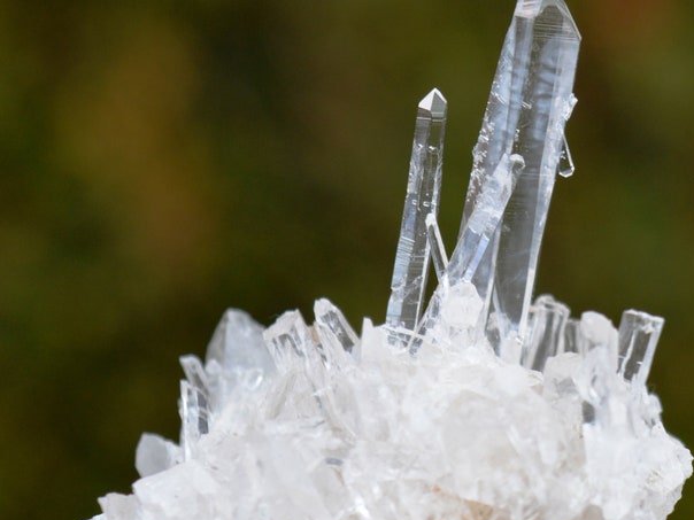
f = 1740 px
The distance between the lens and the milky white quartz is 6.7 in.
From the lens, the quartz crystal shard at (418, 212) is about 7.5 in away.
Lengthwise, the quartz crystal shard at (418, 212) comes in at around 1.0 in.
